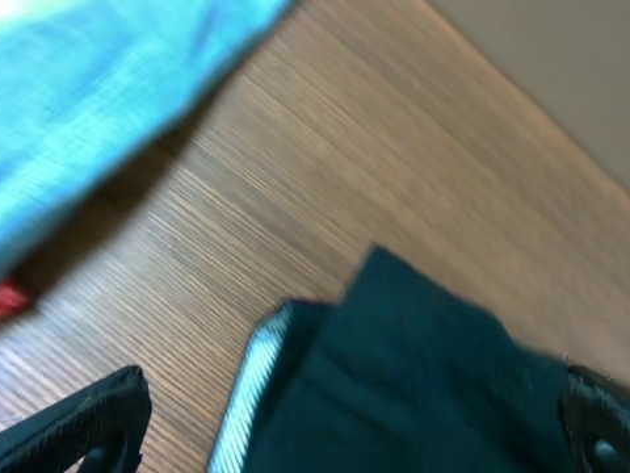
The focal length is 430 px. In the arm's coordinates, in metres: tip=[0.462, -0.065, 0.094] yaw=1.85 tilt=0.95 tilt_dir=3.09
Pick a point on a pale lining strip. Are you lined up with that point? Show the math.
Pale lining strip: pixel (247, 393)
Where the gripper would land if lowered vertically: (257, 406)
Offset right in the image: about -0.004 m
Offset up in the image: about 0.005 m
Image right, in the arm's axes = (cos(yaw), sin(yaw)) = (cos(1.85), sin(1.85)) = (-0.276, 0.961)
Image up, in the arm's axes = (-sin(yaw), cos(yaw)) = (-0.961, -0.276)
Move = offset right * image right + offset up * image up = -0.004 * (-0.276, 0.961) + 0.005 * (-0.961, -0.276) = (-0.004, -0.005) m
New position = tip + move = (0.462, -0.065) + (-0.004, -0.005) = (0.458, -0.070) m
Distance to move = sqrt((-0.004)^2 + (-0.005)^2) = 0.006 m
Lined up (within 0.02 m)? 0.006 < 0.02, so yes
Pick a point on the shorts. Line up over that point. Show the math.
Shorts: pixel (424, 381)
Where the gripper would land if lowered vertically: (257, 406)
Offset right in the image: about 0.086 m
Offset up in the image: about 0.015 m
Image right, in the arm's axes = (cos(yaw), sin(yaw)) = (cos(1.85), sin(1.85)) = (-0.276, 0.961)
Image up, in the arm's axes = (-sin(yaw), cos(yaw)) = (-0.961, -0.276)
Move = offset right * image right + offset up * image up = 0.086 * (-0.276, 0.961) + 0.015 * (-0.961, -0.276) = (-0.038, 0.079) m
New position = tip + move = (0.462, -0.065) + (-0.038, 0.079) = (0.424, 0.014) m
Distance to move = sqrt((-0.038)^2 + 0.079^2) = 0.088 m
Lined up already (within 0.02 m)? 0.088 >= 0.02, so no
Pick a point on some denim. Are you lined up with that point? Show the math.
Denim: pixel (57, 107)
Where the gripper would land if lowered vertically: (257, 406)
Offset right in the image: about -0.098 m
Offset up in the image: about 0.110 m
Image right, in the arm's axes = (cos(yaw), sin(yaw)) = (cos(1.85), sin(1.85)) = (-0.276, 0.961)
Image up, in the arm's axes = (-sin(yaw), cos(yaw)) = (-0.961, -0.276)
Move = offset right * image right + offset up * image up = -0.098 * (-0.276, 0.961) + 0.110 * (-0.961, -0.276) = (-0.079, -0.125) m
New position = tip + move = (0.462, -0.065) + (-0.079, -0.125) = (0.383, -0.190) m
Distance to move = sqrt((-0.079)^2 + (-0.125)^2) = 0.148 m
Lined up (within 0.02 m)? 0.148 >= 0.02, so no
